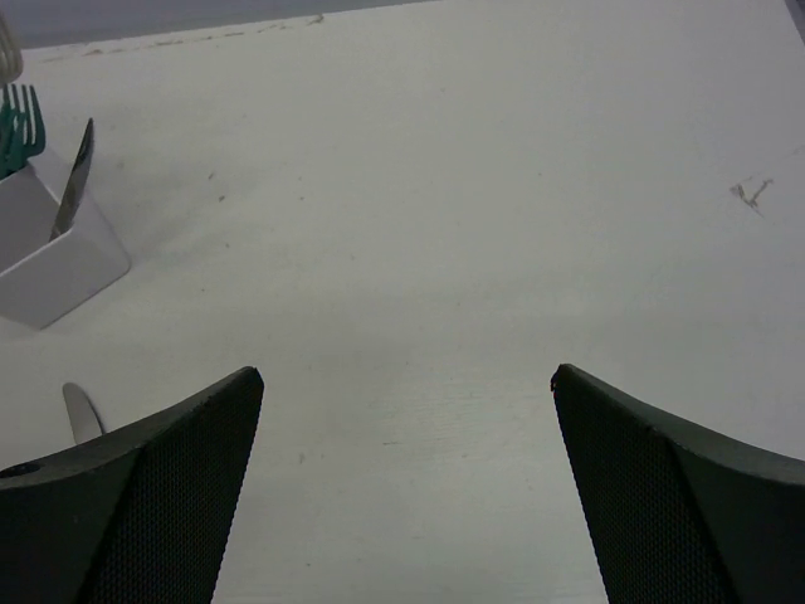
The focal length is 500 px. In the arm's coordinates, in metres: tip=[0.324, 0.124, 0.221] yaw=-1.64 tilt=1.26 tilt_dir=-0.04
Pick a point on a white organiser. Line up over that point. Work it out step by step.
White organiser: pixel (54, 276)
Where the gripper would land: (438, 447)
Offset right in the image ≈ -0.278 m
Offset up in the image ≈ 0.118 m
Image right, in the arm's axes = (cos(yaw), sin(yaw)) = (cos(-1.64), sin(-1.64)) = (-0.069, -0.998)
Image up, in the arm's axes = (-sin(yaw), cos(yaw)) = (0.998, -0.069)
Move = offset right × image right + offset up × image up = -0.278 × (-0.069, -0.998) + 0.118 × (0.998, -0.069) = (0.137, 0.269) m
New position = tip + move = (0.324, 0.124) + (0.137, 0.269) = (0.461, 0.393) m
Length of the move = √(0.137² + 0.269²) = 0.302 m
Lined up before moving (within 0.02 m)? 0.302 ≥ 0.02, so no
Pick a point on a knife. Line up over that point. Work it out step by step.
Knife: pixel (84, 422)
Where the gripper would land: (438, 447)
Offset right in the image ≈ -0.262 m
Offset up in the image ≈ 0.019 m
Image right, in the arm's axes = (cos(yaw), sin(yaw)) = (cos(-1.64), sin(-1.64)) = (-0.069, -0.998)
Image up, in the arm's axes = (-sin(yaw), cos(yaw)) = (0.998, -0.069)
Move = offset right × image right + offset up × image up = -0.262 × (-0.069, -0.998) + 0.019 × (0.998, -0.069) = (0.037, 0.260) m
New position = tip + move = (0.324, 0.124) + (0.037, 0.260) = (0.361, 0.384) m
Length of the move = √(0.037² + 0.260²) = 0.263 m
Lined up before moving (within 0.02 m)? 0.263 ≥ 0.02, so no
